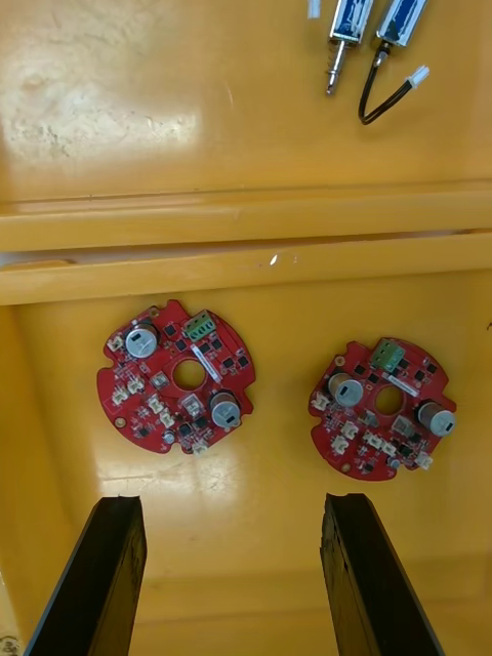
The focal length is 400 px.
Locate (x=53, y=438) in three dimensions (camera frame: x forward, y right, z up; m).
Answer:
(0.258, -0.117, -0.077)

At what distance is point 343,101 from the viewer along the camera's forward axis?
0.205m

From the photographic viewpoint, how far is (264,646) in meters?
0.290

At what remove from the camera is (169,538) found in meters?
0.283

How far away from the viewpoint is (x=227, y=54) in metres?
0.199

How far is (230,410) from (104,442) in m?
0.091

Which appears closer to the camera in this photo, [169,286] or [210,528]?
[169,286]

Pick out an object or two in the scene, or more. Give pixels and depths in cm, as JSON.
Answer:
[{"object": "boards", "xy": [154, 401], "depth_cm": 23.6}]

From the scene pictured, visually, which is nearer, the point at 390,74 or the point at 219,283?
the point at 219,283

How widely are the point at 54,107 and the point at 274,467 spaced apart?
247 mm

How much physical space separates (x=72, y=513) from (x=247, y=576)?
135 millimetres

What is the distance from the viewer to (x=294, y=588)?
0.982 feet

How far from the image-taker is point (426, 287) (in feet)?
0.768

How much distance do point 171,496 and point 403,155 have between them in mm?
254

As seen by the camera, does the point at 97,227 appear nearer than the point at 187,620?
Yes

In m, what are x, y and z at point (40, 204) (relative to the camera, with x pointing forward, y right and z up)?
(0.217, -0.106, 0.062)

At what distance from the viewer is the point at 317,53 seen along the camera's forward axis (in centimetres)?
19.9

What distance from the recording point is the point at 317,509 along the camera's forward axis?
0.278 meters
